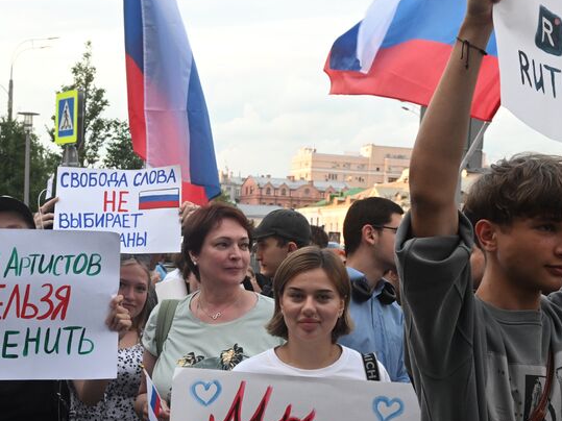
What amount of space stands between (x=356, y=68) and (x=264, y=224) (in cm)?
228

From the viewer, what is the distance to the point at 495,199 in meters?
2.29

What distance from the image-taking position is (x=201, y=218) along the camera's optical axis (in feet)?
13.7

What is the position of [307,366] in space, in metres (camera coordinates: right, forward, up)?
(0.09, 3.21, -0.52)

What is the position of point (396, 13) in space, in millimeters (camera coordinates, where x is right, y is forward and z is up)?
(785, 6894, 1351)

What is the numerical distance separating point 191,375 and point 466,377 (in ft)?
3.65

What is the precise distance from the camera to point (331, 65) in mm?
7377

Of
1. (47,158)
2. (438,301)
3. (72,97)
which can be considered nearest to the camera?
(438,301)

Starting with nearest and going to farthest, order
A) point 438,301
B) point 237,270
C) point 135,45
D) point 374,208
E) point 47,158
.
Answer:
1. point 438,301
2. point 237,270
3. point 374,208
4. point 135,45
5. point 47,158

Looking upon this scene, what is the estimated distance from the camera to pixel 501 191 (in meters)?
2.28

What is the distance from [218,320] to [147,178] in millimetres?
3088

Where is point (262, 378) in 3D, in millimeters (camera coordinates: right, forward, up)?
(-59, 2948, -523)

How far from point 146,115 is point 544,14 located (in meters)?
4.21

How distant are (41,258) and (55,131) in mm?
16563

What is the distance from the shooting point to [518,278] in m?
2.29

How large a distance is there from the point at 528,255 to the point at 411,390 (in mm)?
789

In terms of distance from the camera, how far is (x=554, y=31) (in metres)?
2.30

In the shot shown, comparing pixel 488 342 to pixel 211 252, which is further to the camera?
pixel 211 252

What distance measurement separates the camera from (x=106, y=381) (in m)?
3.98

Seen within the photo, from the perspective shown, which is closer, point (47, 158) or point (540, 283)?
point (540, 283)

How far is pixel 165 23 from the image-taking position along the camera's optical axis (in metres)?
6.30

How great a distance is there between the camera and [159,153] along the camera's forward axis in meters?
6.36

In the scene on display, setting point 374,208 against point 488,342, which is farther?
point 374,208
